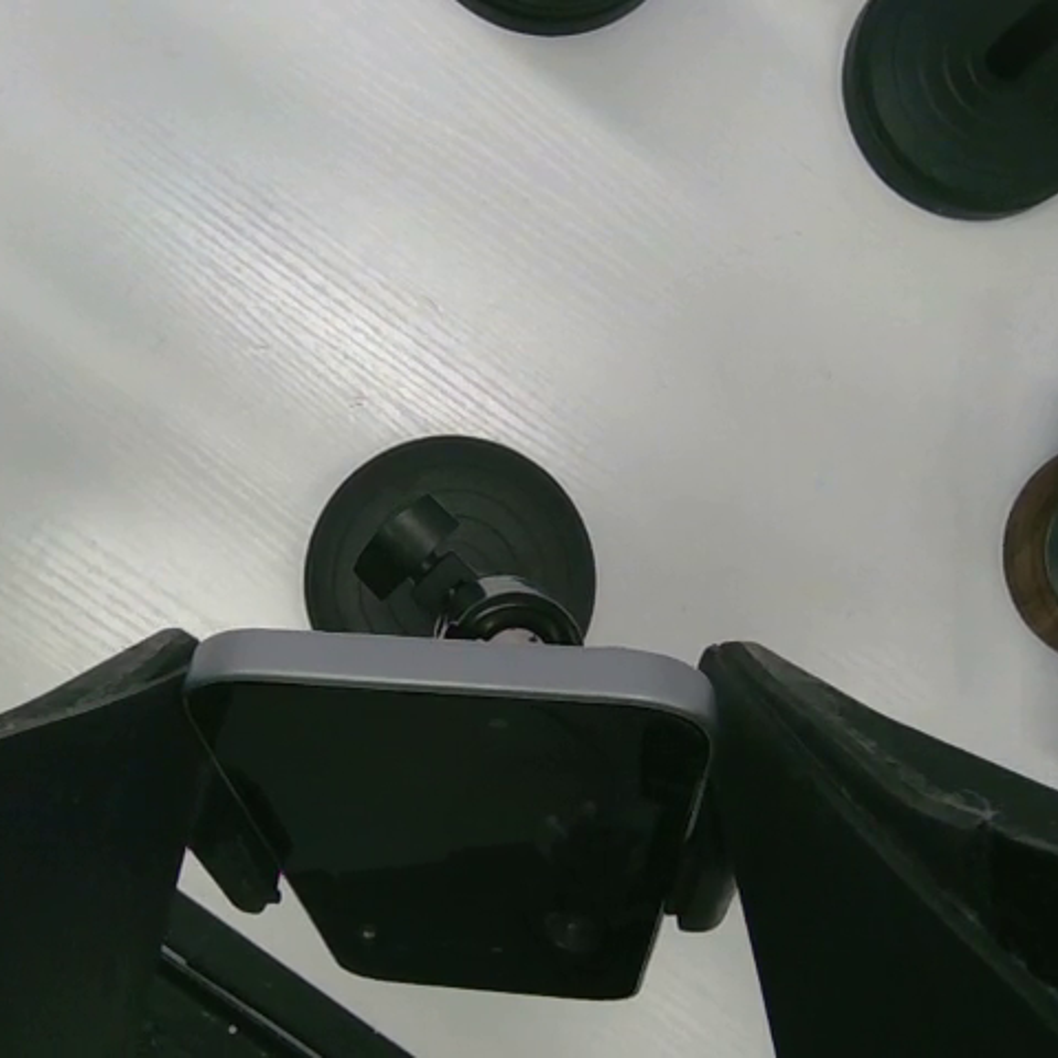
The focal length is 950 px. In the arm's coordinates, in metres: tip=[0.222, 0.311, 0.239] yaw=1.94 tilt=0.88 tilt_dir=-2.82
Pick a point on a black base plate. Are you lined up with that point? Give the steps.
Black base plate: at (977, 142)
Spot straight below the gripper: (457, 640)
Error right in the image ≈ 0.215 m
Error up in the image ≈ 0.174 m
Image right, in the arm's axes = (cos(yaw), sin(yaw)) = (cos(1.94), sin(1.94)) = (-0.361, 0.933)
Image up, in the arm's axes = (-sin(yaw), cos(yaw)) = (-0.933, -0.361)
Move = error right · image right + error up · image up = 0.215 · (-0.361, 0.933) + 0.174 · (-0.933, -0.361) = (-0.240, 0.138) m
Target = tip + move = (0.222, 0.311) + (-0.240, 0.138) = (-0.018, 0.449) m
Distance to move = √((-0.240)² + 0.138²) = 0.277 m
Lined up (within 0.02 m)? 0.277 ≥ 0.02, so no
